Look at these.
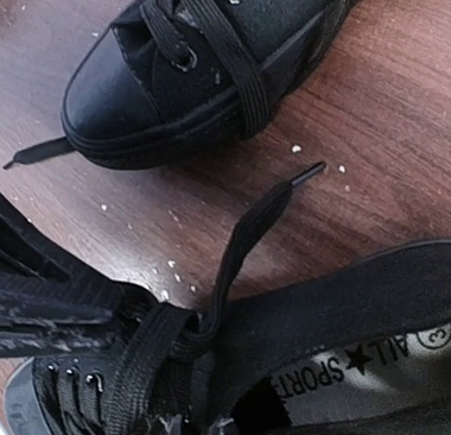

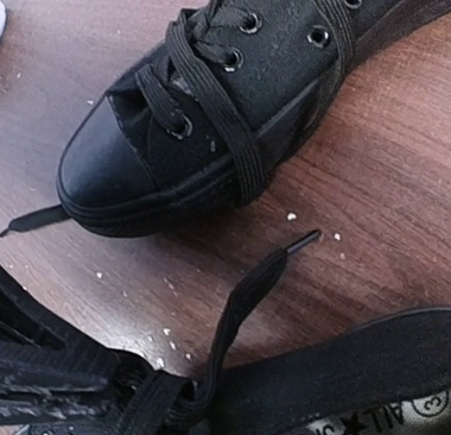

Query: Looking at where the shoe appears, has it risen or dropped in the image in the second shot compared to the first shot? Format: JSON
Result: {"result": "dropped"}
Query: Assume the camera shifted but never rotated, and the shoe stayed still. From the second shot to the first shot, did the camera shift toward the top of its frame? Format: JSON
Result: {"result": "no"}
